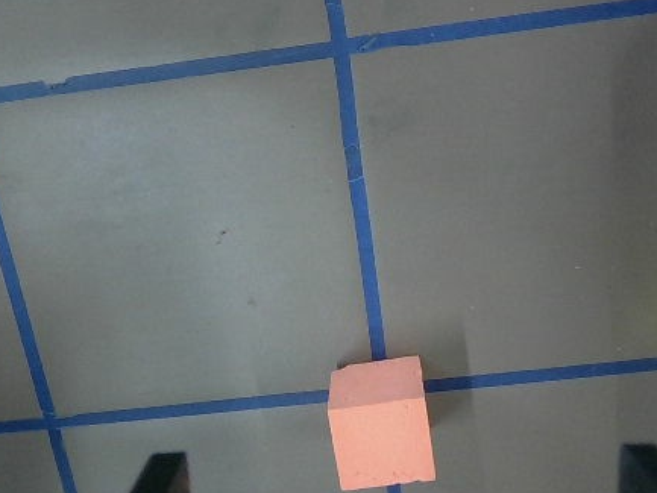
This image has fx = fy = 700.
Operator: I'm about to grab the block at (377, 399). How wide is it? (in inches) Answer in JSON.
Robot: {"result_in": 2.4}
